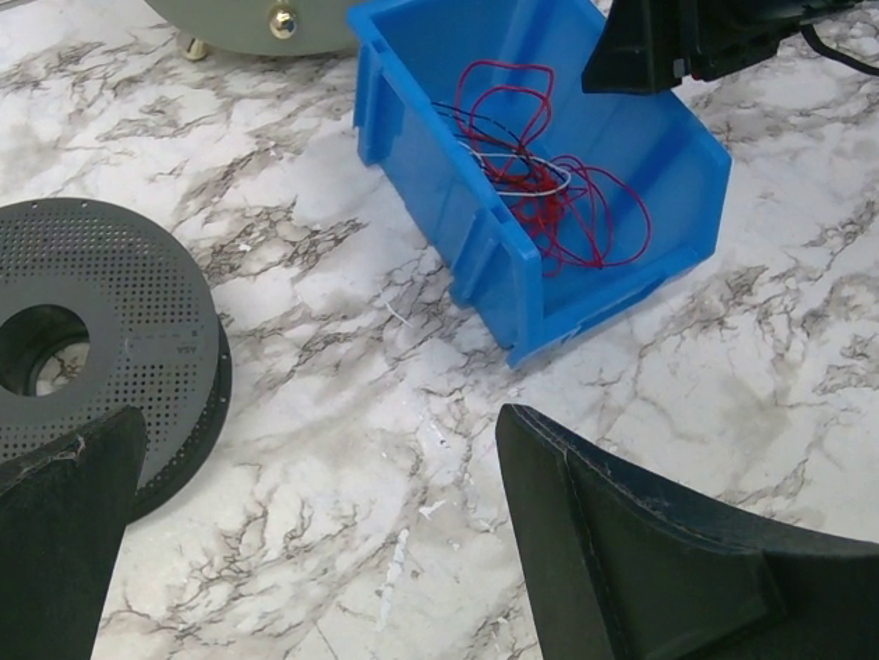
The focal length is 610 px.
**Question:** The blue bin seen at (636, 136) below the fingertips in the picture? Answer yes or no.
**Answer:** No.

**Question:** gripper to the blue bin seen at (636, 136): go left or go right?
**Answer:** Right.

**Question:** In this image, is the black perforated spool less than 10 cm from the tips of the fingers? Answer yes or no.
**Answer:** No.

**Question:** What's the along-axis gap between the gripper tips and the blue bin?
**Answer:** Roughly 27.5 cm.

